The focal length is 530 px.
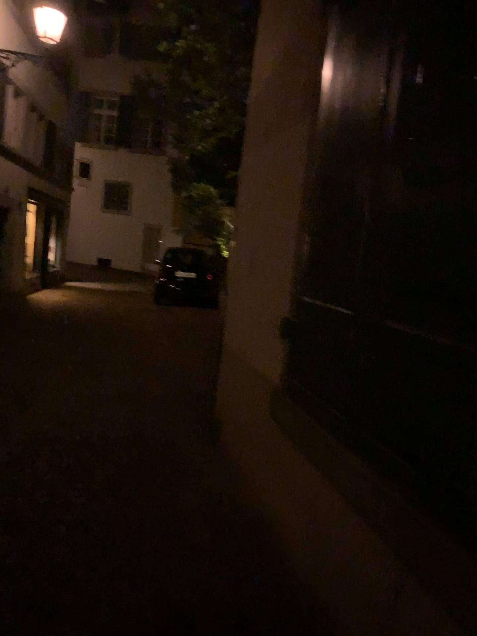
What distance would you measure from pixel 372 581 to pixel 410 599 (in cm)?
20

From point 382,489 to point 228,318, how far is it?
6.36 ft

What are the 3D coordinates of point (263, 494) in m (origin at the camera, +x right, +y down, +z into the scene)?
(0.13, 0.95, 2.74)

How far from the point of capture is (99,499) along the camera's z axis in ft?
10.3

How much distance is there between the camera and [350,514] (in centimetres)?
185

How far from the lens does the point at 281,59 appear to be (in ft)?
9.66

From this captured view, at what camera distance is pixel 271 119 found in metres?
3.07

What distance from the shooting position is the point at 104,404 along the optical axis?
4914mm

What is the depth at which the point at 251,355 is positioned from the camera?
3.06 meters

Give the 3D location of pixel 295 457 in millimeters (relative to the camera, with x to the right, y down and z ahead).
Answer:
(256, 645, 2332)

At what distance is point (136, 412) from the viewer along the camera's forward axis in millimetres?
4824

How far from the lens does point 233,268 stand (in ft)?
11.3

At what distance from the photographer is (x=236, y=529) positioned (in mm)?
2916

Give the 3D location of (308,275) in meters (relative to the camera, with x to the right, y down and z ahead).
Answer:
(0.33, -0.16, 2.46)

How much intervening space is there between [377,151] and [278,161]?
3.89ft

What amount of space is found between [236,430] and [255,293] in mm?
852

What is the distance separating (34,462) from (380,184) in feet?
9.65
